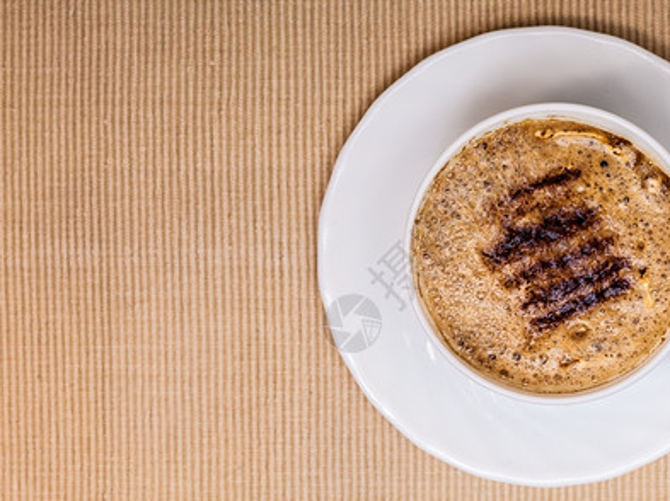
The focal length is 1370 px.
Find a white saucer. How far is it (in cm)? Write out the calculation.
Position in the image: (384, 273)
Opposite edges: (490, 477), (582, 31)
Size in pixels = √((582 - 490)² + (477 - 31)²) = 455 px
True size ≈ 15.4 cm
Depth = focal length × true size / size in pixels = 1370 × 15.4 / 455 = 46.4 cm
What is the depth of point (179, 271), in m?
0.494
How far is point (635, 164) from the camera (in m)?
0.443
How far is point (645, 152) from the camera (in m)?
0.438
